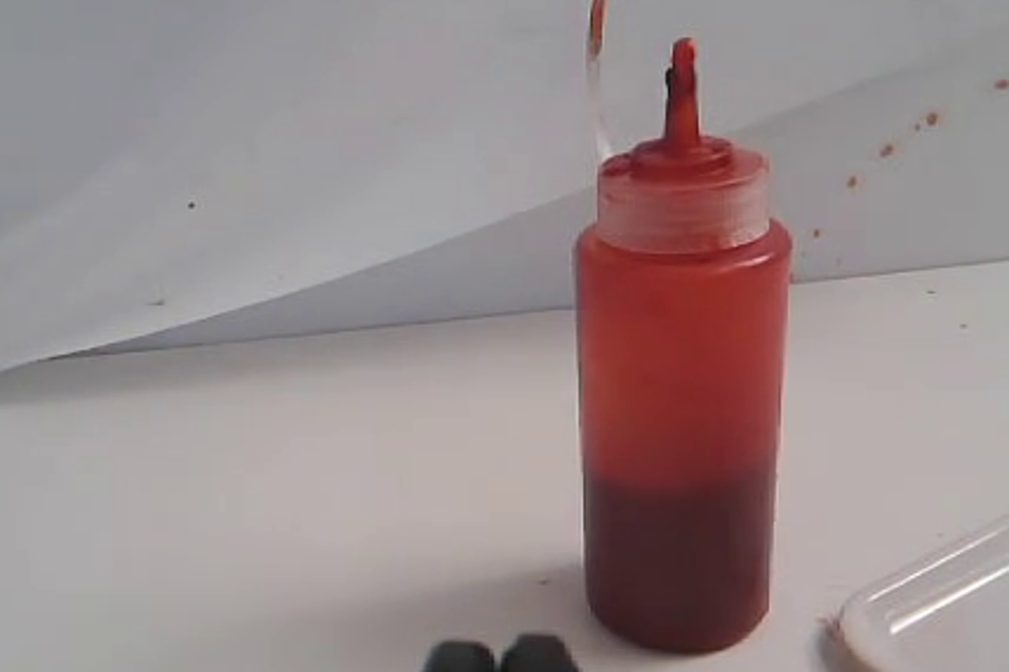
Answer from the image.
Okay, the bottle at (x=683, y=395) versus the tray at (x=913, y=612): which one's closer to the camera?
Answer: the bottle
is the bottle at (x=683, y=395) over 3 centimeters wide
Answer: yes
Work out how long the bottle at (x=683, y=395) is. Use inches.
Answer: 7.9 inches
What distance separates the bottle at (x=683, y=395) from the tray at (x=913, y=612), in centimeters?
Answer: 13.0 centimeters
